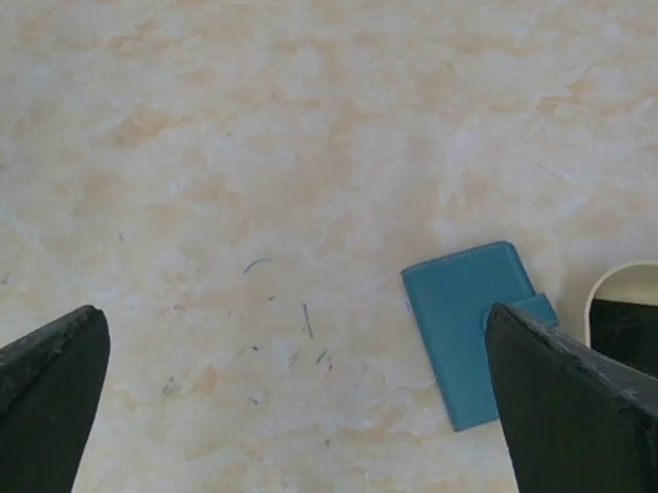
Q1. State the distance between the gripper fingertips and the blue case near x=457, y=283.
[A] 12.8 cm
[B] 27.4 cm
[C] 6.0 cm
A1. B

